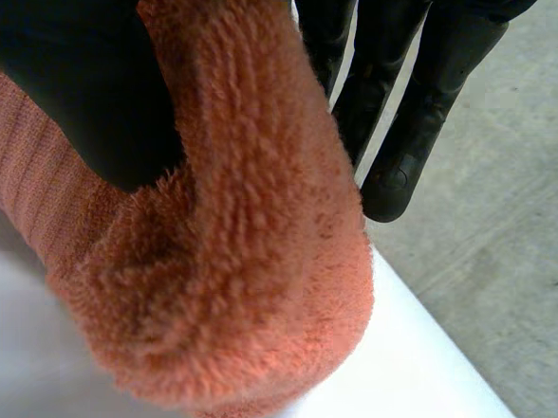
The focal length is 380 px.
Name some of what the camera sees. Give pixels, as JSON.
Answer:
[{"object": "towel", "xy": [253, 270]}]

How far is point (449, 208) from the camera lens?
23.03 inches

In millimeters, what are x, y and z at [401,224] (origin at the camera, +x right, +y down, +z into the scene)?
(202, 25, 622)

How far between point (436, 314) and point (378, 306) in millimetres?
220

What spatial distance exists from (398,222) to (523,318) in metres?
0.218

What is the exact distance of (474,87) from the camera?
1.983 ft

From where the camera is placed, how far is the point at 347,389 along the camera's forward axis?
0.226 meters

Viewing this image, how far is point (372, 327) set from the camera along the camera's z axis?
0.334 metres

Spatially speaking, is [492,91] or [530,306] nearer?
[530,306]

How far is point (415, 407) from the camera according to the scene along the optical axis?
0.275m

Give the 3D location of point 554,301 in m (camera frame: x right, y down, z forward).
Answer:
(0.353, 0.119, 0.483)

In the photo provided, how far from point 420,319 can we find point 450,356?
5.4cm

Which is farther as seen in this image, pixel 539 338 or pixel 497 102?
pixel 497 102

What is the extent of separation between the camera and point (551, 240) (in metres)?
0.500

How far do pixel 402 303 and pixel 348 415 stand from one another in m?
0.300

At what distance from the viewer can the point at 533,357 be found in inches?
18.98

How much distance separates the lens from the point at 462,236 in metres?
0.565
